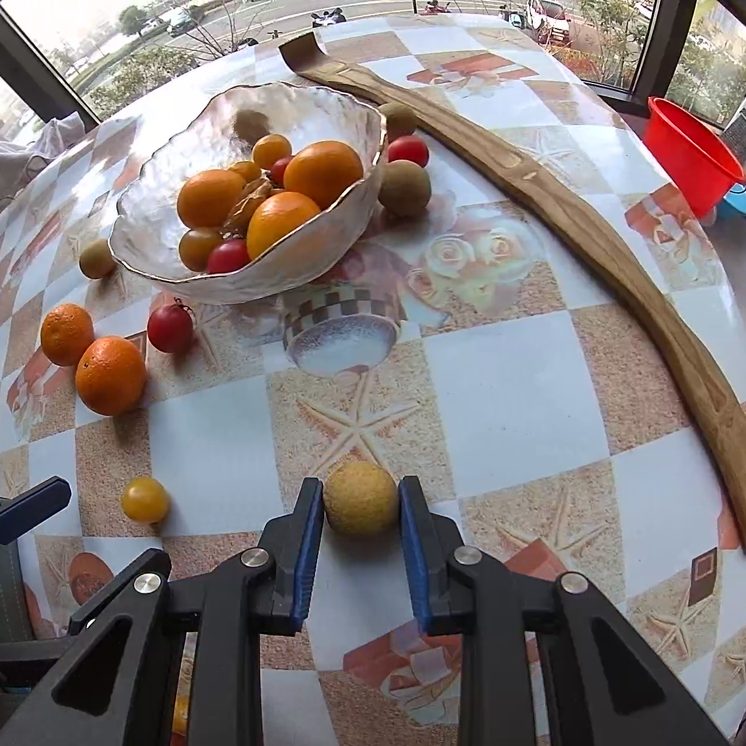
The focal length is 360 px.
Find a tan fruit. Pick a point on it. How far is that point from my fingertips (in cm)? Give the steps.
Where the fingertips would meet: at (361, 498), depth ~ 12.9 cm
Tan fruit: at (360, 497), depth ~ 10.6 cm
Ahead = object depth - fingertip depth = 10.6 - 12.9 = -2.3 cm
Right of the fingertips ~ 0.0 cm
Down from the fingertips ~ -0.7 cm
Total distance = sqrt(ahead**2 + right**2 + down**2) = sqrt((-2.3)**2 + 0.0**2 + (-0.7)**2) = 2.4 cm
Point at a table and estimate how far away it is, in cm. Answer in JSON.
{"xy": [514, 379], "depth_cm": 13.0}
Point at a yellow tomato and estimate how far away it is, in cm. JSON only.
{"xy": [144, 500], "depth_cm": 12.9}
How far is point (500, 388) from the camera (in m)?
0.131
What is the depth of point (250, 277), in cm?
11.3
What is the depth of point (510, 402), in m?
0.129
